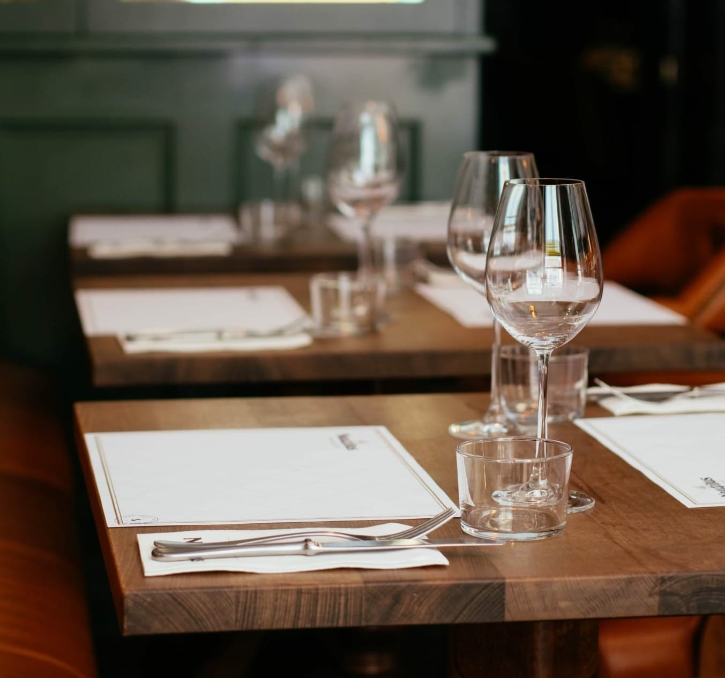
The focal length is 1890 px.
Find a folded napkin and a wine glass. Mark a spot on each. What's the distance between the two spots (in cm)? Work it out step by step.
Folded napkin: pixel (286, 560), depth ≈ 122.4 cm
Wine glass: pixel (543, 283), depth ≈ 132.7 cm
Difference in the image plane ≈ 25.3 cm
Depth difference = 132.7 - 122.4 = 10.3 cm
Total distance = sqrt(difference in the image plane^2 + depth difference^2) = sqrt(25.3^2 + 10.3^2) = 27.3 cm
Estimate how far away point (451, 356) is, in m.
1.891
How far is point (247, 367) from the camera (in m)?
1.852
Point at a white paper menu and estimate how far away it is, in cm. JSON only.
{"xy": [260, 475], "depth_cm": 141.9}
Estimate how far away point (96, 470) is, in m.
1.430
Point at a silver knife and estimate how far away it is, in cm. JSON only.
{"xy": [322, 548], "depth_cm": 123.0}
